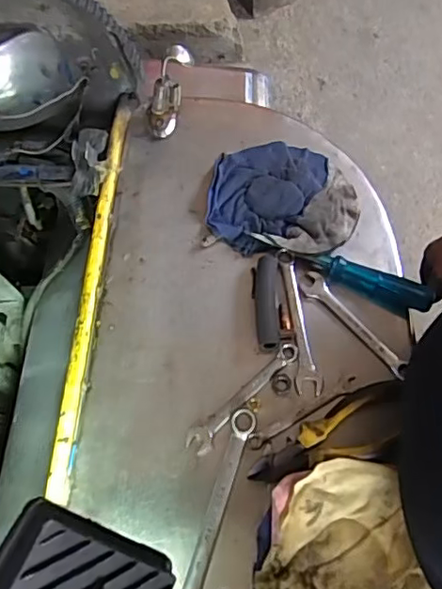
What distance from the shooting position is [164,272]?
59.0 cm

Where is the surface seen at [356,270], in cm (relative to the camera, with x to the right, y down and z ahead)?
(13.9, -2.6, 55.8)

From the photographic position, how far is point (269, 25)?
6.105ft

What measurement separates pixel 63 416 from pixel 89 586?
0.226m

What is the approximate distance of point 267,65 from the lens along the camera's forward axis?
180.7 centimetres

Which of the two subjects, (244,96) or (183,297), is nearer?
(183,297)

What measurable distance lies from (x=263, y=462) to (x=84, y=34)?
0.488 meters

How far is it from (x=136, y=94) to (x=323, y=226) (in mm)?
291

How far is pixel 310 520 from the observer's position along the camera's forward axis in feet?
1.556

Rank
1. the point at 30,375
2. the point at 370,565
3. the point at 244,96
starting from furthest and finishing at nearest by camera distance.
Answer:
the point at 244,96
the point at 30,375
the point at 370,565

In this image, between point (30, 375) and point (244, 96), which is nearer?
point (30, 375)

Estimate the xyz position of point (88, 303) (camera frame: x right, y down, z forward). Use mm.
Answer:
(-132, 6, 586)

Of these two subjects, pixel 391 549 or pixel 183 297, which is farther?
pixel 183 297

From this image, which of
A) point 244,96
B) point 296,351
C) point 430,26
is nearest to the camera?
point 296,351

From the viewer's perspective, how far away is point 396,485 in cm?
48.8

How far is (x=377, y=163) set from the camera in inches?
62.66

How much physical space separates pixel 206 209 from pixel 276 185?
0.083 meters

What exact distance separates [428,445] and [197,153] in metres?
0.419

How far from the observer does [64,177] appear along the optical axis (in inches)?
25.58

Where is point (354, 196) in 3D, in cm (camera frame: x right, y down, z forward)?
(15.2, -11.2, 61.3)

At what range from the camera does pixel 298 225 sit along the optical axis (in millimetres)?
580

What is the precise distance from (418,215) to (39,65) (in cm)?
118.1

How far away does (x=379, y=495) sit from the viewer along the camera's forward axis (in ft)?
1.590
